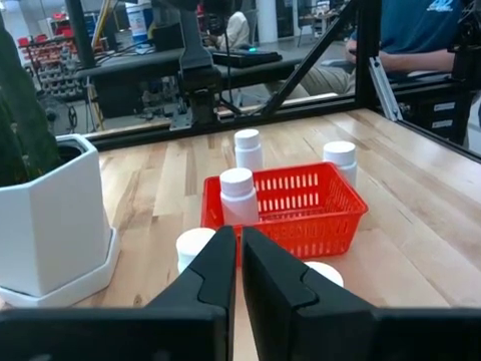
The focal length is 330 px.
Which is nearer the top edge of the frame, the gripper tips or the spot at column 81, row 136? the spot at column 81, row 136
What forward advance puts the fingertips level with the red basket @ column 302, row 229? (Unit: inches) roughly 7.2 in
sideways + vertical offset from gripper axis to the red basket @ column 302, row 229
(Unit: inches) right: 3.1 in / down: 3.6 in
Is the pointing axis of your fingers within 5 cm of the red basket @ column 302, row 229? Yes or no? no
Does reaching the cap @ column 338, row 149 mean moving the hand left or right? right
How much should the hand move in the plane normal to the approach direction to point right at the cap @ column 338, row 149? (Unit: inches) right: 5.7 in / down: 1.6 in
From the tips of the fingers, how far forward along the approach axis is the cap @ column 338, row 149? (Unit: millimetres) roughly 287 mm
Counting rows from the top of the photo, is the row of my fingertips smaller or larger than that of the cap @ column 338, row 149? larger
